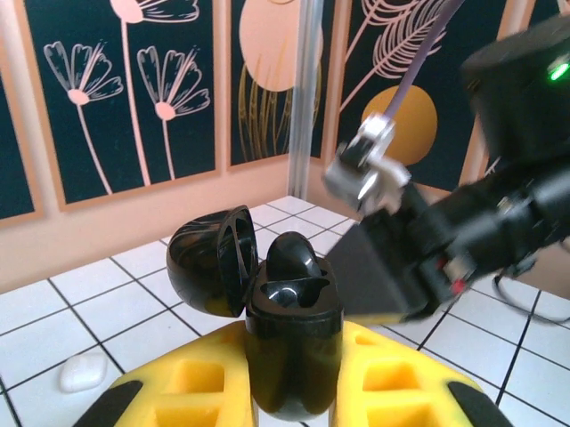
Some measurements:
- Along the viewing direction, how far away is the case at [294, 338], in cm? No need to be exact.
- 6 cm.
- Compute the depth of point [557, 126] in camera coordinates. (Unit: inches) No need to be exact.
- 7 in.
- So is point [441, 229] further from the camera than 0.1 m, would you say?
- Yes.
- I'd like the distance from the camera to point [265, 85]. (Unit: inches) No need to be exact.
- 32 in.
